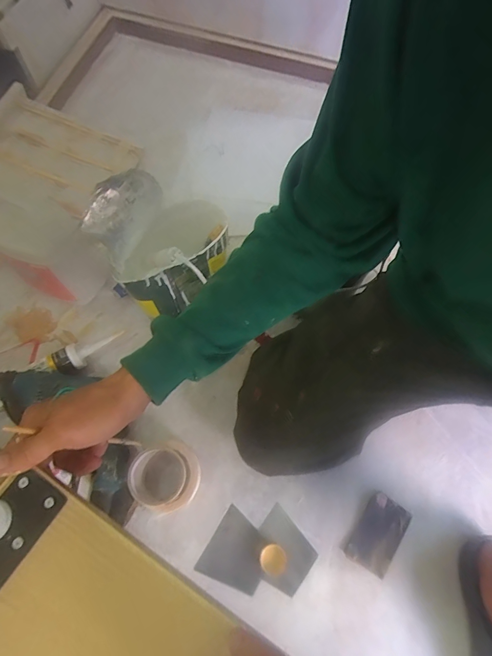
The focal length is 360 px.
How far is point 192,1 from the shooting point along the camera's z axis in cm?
105.2

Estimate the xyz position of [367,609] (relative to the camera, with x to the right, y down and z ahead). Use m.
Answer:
(0.190, 0.439, 0.569)

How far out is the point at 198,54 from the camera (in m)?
1.026

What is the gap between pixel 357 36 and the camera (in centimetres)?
23.3

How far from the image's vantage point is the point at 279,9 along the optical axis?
92.0cm

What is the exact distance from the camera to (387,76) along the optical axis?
0.222 m

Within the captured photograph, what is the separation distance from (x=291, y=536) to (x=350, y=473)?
14.7 cm

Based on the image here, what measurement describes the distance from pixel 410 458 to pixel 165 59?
1.175m

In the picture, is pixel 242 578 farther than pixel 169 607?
Yes

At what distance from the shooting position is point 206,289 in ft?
1.162

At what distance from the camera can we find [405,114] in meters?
0.226

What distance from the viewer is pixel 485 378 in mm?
395

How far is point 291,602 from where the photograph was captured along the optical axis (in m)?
0.567

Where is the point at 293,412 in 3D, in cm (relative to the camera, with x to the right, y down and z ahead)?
(6.8, 12.0, 51.4)

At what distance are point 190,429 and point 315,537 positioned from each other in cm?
27.6

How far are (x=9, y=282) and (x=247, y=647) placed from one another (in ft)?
2.571

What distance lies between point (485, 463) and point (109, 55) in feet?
4.590

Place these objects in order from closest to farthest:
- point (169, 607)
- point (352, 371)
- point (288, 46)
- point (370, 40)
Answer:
point (370, 40) → point (169, 607) → point (352, 371) → point (288, 46)

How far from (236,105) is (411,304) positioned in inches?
32.79

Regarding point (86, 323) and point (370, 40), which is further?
point (86, 323)

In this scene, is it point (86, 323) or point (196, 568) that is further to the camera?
point (86, 323)

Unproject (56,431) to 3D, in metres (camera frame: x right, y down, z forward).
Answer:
(-0.147, 0.080, 0.281)

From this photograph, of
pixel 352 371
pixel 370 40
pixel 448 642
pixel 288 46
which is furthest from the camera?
pixel 288 46
